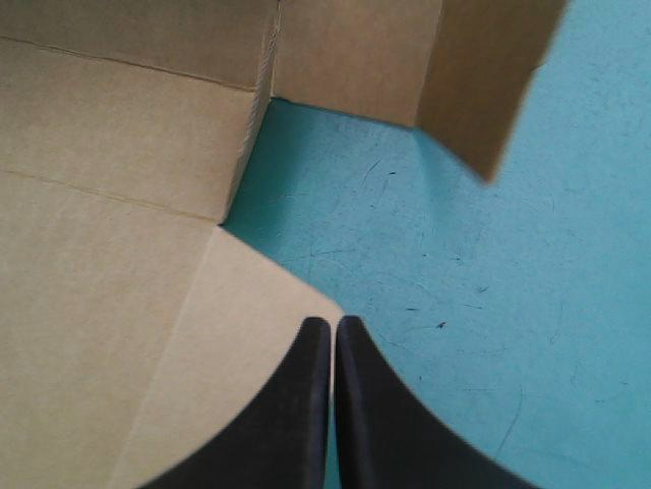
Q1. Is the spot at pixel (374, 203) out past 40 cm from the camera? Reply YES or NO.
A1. NO

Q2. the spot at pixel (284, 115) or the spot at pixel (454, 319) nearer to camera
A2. the spot at pixel (454, 319)

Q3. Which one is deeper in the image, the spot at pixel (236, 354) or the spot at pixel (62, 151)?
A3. the spot at pixel (62, 151)

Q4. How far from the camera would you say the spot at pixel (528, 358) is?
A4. 28.6 cm

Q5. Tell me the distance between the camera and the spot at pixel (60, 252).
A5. 30.6 cm

